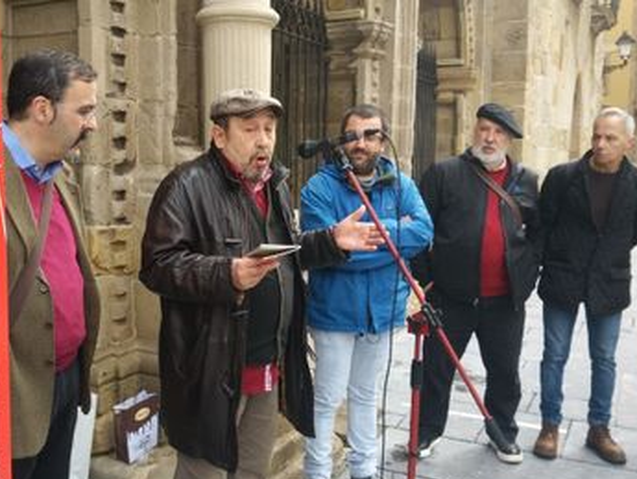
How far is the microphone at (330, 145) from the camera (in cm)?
279.5
